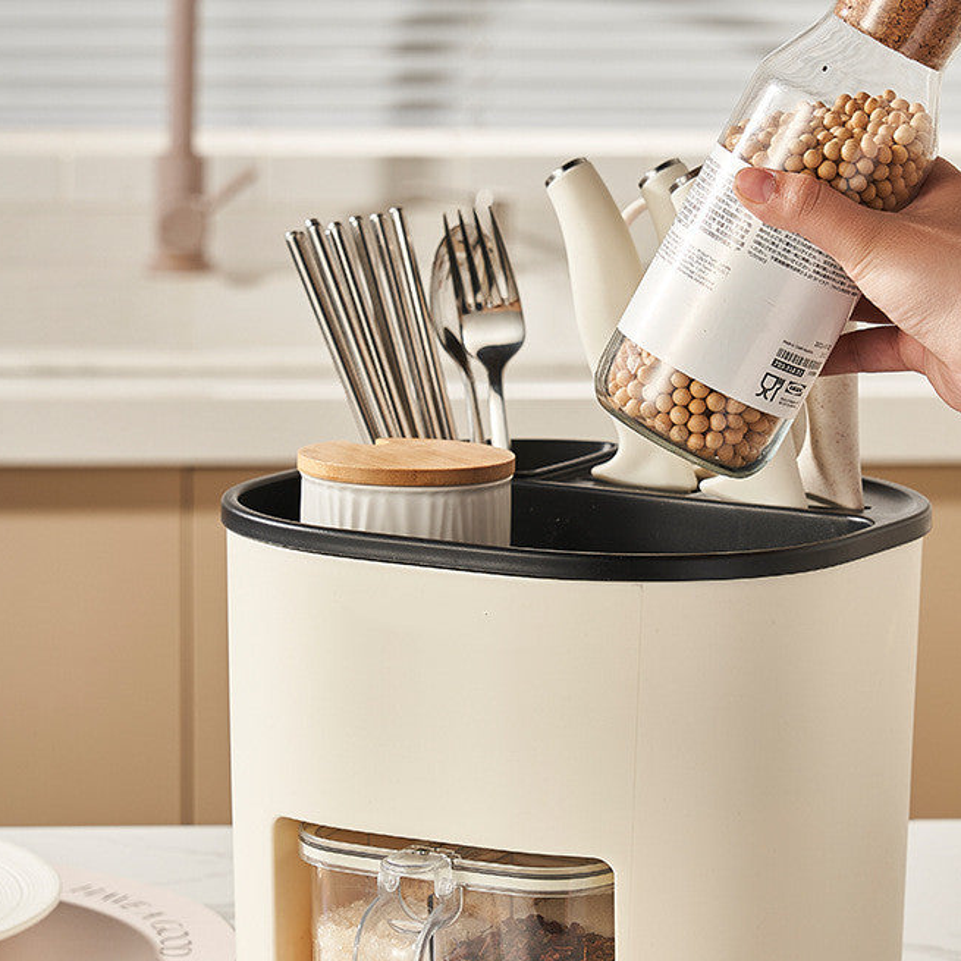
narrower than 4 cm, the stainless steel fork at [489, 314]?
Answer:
yes
